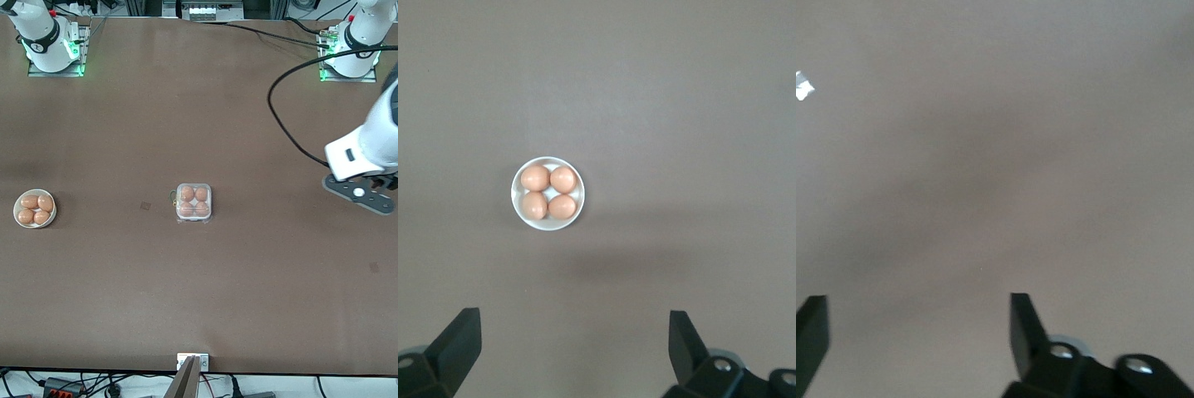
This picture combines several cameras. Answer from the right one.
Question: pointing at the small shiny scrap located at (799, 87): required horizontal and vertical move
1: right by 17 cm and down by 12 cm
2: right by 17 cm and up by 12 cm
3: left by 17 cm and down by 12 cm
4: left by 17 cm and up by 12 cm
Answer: 4

